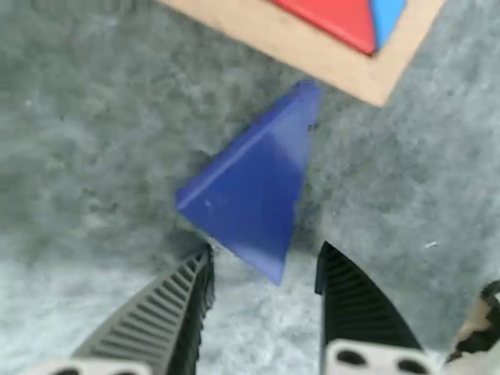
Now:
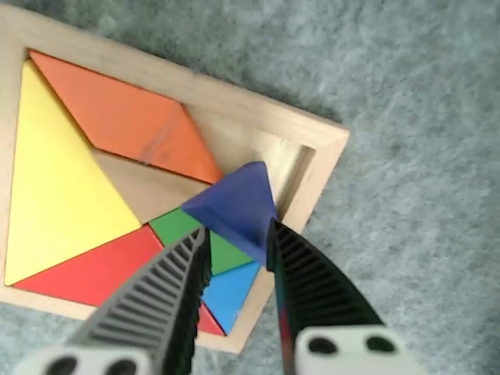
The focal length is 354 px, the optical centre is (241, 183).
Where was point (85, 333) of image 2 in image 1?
on the gripper
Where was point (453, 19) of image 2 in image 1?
out of view
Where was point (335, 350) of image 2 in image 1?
on the gripper
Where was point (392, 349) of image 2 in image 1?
on the gripper
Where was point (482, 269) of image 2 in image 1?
out of view
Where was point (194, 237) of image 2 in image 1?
on the gripper
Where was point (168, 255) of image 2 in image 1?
on the gripper
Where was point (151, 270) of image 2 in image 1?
on the gripper
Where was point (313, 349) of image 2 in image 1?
on the gripper
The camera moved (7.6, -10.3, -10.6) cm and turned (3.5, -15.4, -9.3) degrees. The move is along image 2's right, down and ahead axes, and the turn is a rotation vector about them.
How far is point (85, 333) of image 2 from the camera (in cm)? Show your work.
Match in image 1: it moves with the camera, so can't triangulate
Estimated depth ~ 7.9 cm
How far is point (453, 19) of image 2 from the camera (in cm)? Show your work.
Match in image 1: out of view, so can't triangulate
Estimated depth ~ 10.3 cm
